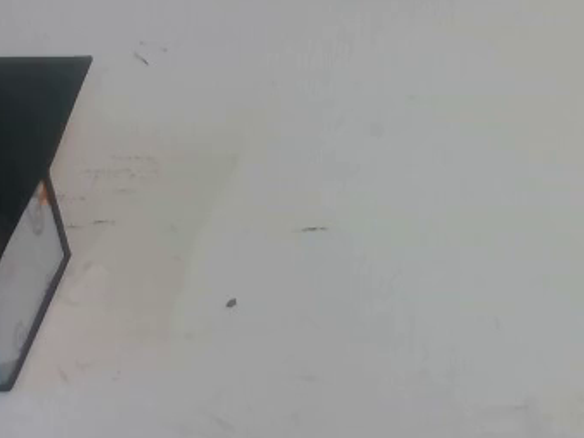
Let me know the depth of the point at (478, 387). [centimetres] 31.0 cm.
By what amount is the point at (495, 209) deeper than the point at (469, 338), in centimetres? 5.5 cm.
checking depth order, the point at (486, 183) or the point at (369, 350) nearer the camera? The point at (369, 350).
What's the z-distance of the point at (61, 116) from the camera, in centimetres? 36.7 cm.
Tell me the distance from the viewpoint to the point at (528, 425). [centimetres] 29.6 cm.
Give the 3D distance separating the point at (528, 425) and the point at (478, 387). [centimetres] 2.0 cm.
